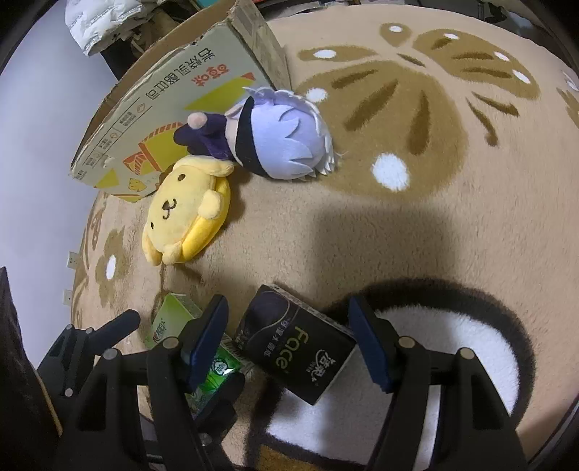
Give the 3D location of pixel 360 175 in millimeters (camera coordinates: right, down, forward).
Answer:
(48, -43, 139)

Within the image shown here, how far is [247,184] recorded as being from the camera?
0.175 metres

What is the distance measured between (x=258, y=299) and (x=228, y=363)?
45mm

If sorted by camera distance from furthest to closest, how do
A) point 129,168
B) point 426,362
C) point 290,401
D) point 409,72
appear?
point 129,168 > point 409,72 > point 290,401 > point 426,362

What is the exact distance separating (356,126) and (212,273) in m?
0.158

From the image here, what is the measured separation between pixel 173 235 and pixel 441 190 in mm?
187

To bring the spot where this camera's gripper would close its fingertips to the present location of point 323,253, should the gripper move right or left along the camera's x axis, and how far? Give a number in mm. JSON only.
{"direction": "right", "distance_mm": 21}

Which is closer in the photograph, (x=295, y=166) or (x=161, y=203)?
(x=295, y=166)

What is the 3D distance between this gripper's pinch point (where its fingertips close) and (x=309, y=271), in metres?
0.023

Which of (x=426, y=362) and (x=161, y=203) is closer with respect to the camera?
(x=426, y=362)

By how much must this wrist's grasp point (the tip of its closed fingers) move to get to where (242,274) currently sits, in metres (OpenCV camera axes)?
(-0.033, -0.013, 0.026)

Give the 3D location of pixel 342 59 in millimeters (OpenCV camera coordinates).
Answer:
(58, -194, 176)

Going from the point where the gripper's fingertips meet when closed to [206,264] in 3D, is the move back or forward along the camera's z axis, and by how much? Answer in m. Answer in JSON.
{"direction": "forward", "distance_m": 0.040}

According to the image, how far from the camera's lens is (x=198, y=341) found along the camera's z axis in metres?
0.076

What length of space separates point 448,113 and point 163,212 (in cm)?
23.4

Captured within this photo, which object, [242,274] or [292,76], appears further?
[292,76]

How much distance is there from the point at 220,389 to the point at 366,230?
125mm

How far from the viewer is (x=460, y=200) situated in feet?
0.352

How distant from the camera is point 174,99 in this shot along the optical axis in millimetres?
116

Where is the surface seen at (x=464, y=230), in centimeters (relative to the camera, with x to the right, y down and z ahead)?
(10.5, -0.6, 10.3)

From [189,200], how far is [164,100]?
0.076 m

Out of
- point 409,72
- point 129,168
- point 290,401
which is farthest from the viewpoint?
point 129,168

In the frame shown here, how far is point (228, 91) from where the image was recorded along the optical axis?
0.399 ft

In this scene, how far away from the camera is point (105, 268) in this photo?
24.5 cm

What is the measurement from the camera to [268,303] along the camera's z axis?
0.120m

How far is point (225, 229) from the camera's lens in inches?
6.75

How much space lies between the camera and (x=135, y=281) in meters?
0.205
